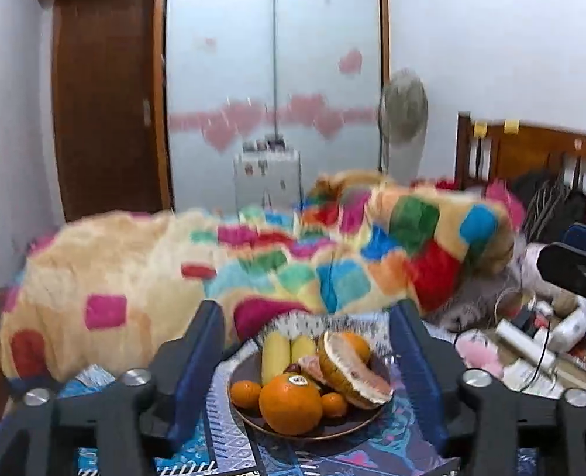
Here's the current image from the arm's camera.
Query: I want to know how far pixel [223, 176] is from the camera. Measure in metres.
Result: 2.215 metres from the camera.
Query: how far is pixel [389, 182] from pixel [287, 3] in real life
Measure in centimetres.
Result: Best guess: 150.8 centimetres.
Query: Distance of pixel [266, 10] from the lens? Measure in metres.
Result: The camera is 1.936 metres from pixel [266, 10].
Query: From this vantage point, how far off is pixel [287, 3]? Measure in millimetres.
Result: Close to 1951 millimetres.
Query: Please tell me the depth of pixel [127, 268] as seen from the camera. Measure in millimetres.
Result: Pixel [127, 268] sits about 788 millimetres away.
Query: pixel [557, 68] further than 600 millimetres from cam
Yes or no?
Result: yes
